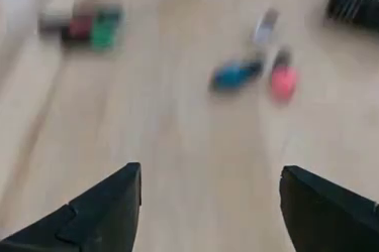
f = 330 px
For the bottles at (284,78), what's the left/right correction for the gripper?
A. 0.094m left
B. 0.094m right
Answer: B
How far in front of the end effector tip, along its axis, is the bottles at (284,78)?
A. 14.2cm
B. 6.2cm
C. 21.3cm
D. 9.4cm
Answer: C
